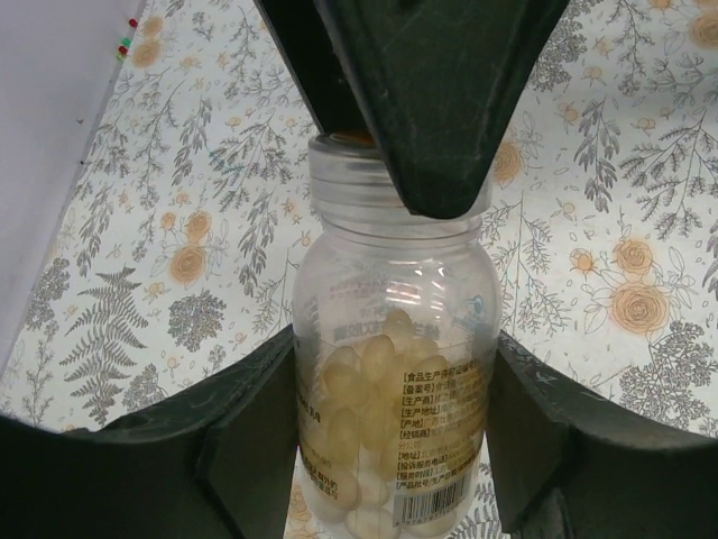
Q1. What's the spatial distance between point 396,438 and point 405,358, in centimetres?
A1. 1.9 centimetres.

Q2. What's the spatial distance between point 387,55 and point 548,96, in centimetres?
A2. 41.3 centimetres.

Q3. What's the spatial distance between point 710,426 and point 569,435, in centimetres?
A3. 34.0 centimetres.

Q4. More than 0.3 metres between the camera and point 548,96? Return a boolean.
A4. True

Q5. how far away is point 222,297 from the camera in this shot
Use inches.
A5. 18.6 inches.

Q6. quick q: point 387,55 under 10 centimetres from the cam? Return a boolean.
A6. True

